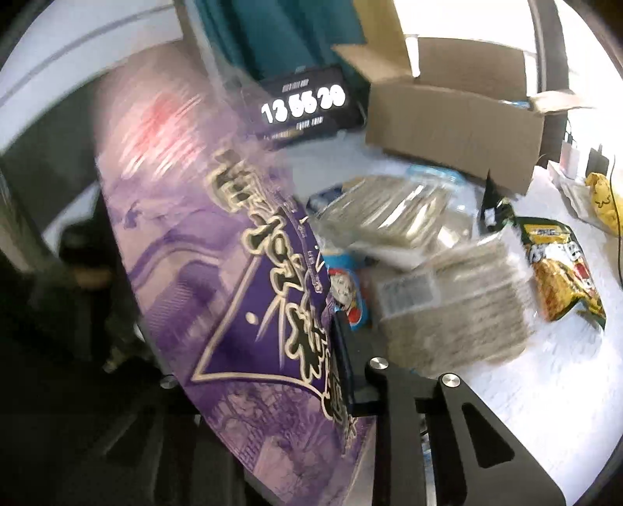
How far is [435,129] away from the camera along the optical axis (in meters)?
0.267

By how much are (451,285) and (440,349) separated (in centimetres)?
4.6

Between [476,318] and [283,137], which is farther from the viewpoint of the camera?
[283,137]

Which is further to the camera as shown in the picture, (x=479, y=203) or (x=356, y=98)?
(x=356, y=98)

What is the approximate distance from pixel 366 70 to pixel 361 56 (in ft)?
0.187

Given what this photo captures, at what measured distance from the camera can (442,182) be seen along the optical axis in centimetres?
22.4

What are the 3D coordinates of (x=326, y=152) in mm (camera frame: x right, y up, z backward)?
(34, 199, -437)

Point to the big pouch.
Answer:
[218, 249]

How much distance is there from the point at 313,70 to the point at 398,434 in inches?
24.32

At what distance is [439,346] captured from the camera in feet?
0.431

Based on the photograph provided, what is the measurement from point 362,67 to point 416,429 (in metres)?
0.458

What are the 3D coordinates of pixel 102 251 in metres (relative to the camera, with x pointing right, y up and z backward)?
(-0.129, 0.002, -0.109)

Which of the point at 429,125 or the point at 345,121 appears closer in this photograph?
the point at 429,125

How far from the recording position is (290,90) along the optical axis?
0.452 m

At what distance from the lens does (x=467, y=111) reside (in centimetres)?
22.6

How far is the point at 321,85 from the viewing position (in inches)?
17.72

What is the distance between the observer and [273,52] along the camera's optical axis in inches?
17.43

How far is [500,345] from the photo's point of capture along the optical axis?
11.8 centimetres
